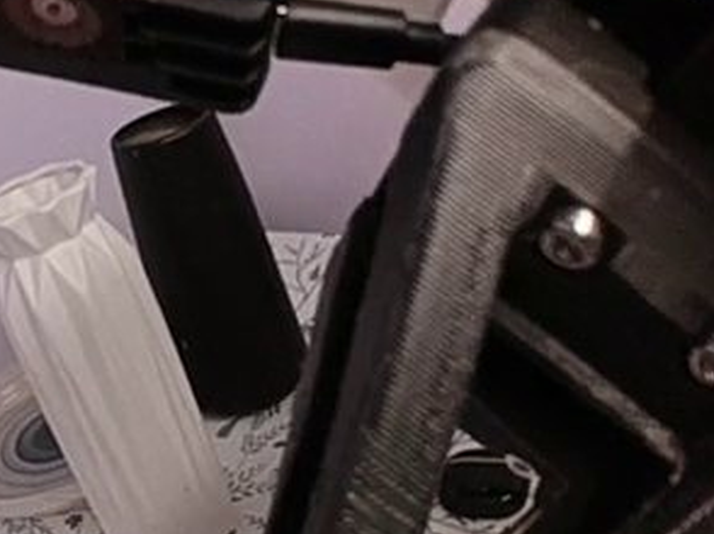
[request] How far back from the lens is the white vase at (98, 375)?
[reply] 392mm
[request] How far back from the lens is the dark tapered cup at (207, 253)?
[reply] 526mm
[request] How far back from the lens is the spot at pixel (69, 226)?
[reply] 369mm
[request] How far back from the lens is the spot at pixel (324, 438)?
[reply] 104mm
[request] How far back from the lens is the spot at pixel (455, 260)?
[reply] 79mm
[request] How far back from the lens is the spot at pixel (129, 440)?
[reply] 411mm
